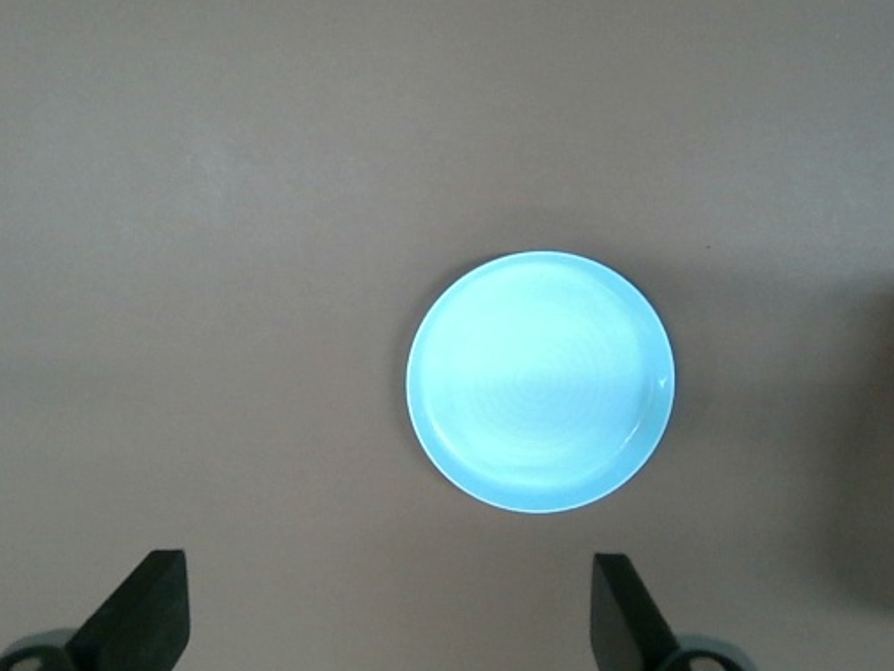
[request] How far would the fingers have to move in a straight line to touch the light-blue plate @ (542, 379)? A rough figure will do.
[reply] ~13 inches.
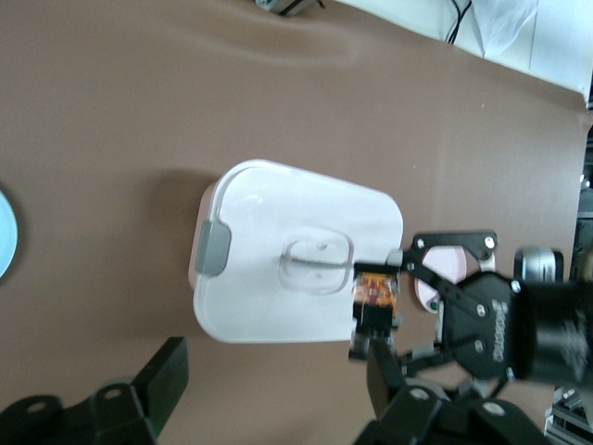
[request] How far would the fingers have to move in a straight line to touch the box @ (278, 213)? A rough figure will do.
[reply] ~12 inches.
